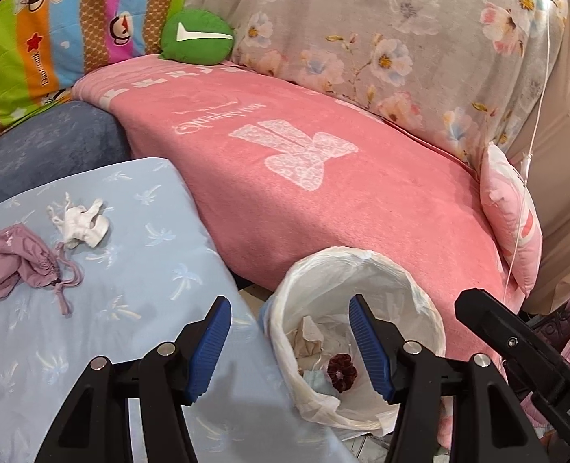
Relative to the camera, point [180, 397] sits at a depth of 6.2 cm.
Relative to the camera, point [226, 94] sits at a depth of 64.3 cm.
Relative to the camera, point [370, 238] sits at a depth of 36.4 cm.
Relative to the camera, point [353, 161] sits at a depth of 52.4 cm.
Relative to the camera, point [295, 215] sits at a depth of 38.6 cm.
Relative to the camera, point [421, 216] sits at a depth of 45.2 cm.
